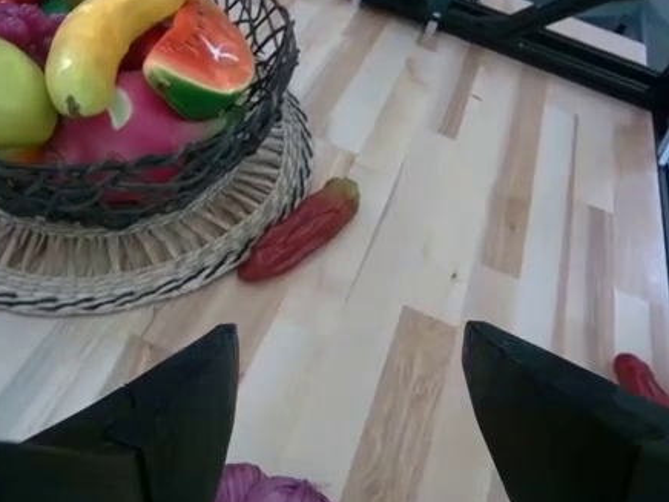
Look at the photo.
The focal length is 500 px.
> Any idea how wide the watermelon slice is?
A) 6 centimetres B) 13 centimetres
A) 6 centimetres
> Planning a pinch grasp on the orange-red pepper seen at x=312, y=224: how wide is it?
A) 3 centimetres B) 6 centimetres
A) 3 centimetres
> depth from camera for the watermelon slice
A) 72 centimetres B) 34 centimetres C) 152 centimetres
B) 34 centimetres
